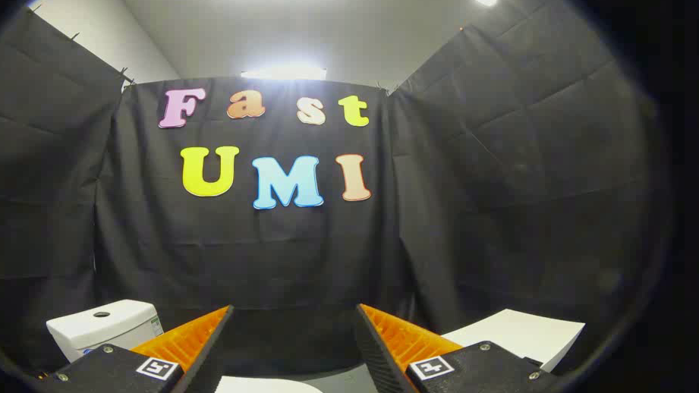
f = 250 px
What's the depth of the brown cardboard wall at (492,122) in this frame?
I can't answer that: there isn't a brown cardboard wall in the photo.
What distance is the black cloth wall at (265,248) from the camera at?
110.6 centimeters.
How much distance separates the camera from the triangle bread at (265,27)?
I can't find the triangle bread in this picture.
